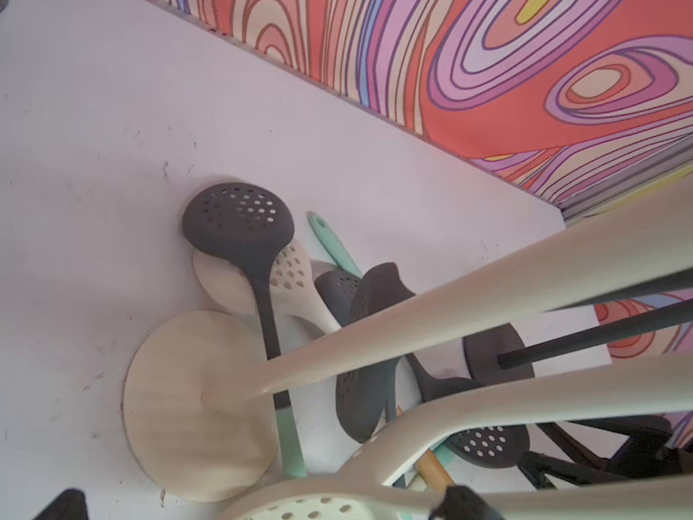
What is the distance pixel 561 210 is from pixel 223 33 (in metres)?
0.784

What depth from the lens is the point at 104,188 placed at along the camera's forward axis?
1.042ft

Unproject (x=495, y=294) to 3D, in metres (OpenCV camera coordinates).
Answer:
(0.045, 0.011, 0.140)

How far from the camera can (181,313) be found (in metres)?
0.317

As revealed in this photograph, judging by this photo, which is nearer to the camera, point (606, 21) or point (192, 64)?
point (192, 64)

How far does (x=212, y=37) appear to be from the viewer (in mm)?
479

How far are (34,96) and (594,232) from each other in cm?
39.6

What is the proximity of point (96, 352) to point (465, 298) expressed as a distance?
256mm

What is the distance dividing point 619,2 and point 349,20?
13.40 inches

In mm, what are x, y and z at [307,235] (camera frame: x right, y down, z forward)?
(-47, -24, 455)

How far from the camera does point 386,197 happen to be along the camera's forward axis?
0.578 meters

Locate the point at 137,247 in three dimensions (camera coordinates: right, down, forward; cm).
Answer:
(-17.7, -1.0, 31.8)

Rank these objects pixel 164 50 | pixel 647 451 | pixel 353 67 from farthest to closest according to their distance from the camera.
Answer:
pixel 353 67 → pixel 164 50 → pixel 647 451

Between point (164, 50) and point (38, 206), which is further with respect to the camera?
point (164, 50)

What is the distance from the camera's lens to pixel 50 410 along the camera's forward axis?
233mm

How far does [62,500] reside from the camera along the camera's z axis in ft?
0.243

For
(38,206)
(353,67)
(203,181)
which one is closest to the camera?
(38,206)

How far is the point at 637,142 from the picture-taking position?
0.849 metres

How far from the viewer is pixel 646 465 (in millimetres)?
331

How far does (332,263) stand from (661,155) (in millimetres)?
733

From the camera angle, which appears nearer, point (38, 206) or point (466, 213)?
point (38, 206)

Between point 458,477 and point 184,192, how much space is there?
0.397 metres

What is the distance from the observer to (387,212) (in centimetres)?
56.7
